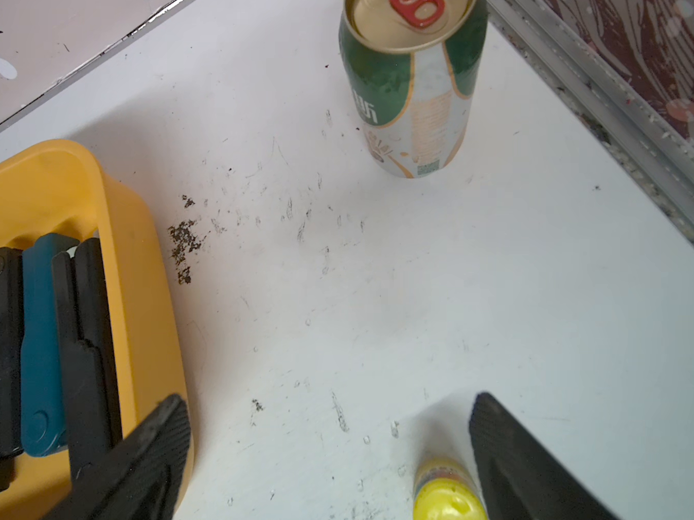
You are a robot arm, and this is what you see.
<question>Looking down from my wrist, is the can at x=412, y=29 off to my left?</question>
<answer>No</answer>
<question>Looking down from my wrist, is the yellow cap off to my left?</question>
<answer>No</answer>
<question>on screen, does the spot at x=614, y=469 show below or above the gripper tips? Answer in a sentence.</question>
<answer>The spot at x=614, y=469 appears below the gripper tips in the frame.</answer>
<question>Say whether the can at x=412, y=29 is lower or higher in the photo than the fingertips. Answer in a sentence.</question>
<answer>In the photo, the can at x=412, y=29 appears higher than the fingertips.</answer>
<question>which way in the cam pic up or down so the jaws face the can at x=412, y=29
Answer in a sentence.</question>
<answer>For pointing at the can at x=412, y=29, the required shift in the wrist image is up.</answer>
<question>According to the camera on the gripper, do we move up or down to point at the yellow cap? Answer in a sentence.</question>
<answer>For the jaws to point directly at the yellow cap, the camera frame direction is down.</answer>
